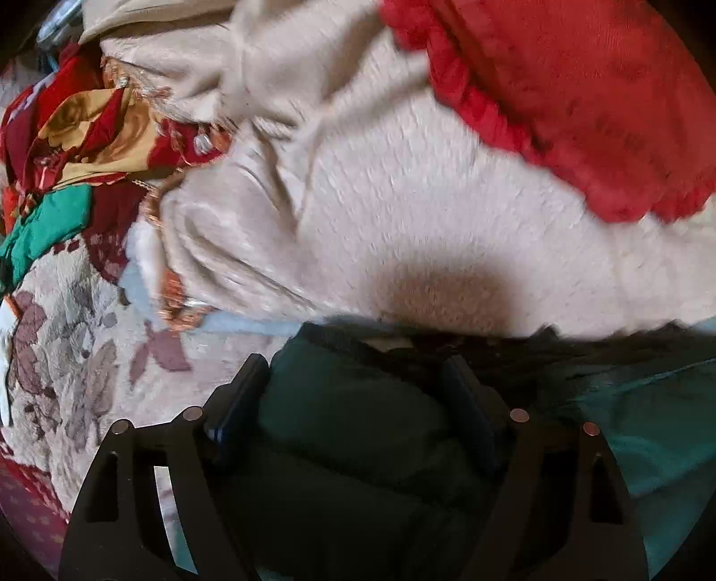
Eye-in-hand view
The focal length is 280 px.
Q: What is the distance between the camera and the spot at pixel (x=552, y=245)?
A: 16.3 centimetres
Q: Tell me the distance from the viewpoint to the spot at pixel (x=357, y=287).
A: 16.7 centimetres
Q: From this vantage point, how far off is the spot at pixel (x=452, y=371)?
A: 9.5 centimetres
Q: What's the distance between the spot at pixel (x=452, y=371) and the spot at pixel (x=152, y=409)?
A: 19.3 centimetres
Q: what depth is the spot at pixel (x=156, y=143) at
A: 24.9 centimetres
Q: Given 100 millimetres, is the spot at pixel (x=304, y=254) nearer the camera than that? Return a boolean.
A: false
